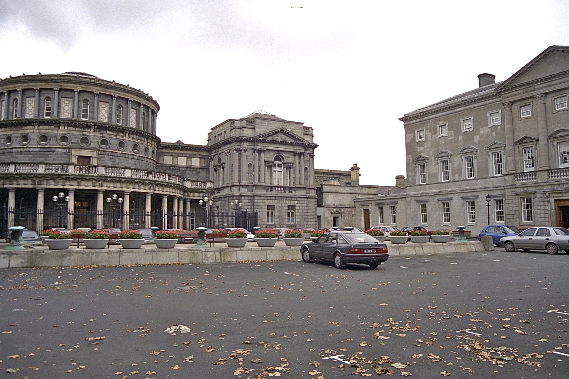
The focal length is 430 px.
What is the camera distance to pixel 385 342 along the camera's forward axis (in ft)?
23.8

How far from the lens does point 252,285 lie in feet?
44.8

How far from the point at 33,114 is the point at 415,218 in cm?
4630

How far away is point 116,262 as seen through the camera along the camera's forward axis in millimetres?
19250

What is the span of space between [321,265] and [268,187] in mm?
36629

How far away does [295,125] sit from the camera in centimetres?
5875

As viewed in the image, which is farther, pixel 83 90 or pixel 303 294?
pixel 83 90

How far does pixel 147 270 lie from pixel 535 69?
36.7 metres

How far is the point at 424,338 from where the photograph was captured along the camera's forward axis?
7.45 metres

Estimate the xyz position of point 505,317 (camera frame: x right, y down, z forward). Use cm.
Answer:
(459, 266, 898)

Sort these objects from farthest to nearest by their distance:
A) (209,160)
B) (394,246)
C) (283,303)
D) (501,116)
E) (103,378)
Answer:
(209,160) > (501,116) > (394,246) > (283,303) > (103,378)

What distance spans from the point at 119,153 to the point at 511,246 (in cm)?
4466

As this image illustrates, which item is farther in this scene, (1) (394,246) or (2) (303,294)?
(1) (394,246)

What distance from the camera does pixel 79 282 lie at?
45.5 feet

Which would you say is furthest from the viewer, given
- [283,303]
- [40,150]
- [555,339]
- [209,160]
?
[209,160]

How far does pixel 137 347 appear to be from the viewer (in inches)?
273

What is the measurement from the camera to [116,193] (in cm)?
4719

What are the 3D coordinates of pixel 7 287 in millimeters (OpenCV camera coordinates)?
(-8164, 2893, 12773)

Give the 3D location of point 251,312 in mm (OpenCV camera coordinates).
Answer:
(-726, 2727, 9578)

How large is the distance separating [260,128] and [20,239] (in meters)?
39.2

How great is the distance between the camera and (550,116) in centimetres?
3700

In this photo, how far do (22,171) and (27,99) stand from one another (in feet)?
46.7

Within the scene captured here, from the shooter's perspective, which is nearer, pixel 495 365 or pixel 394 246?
pixel 495 365
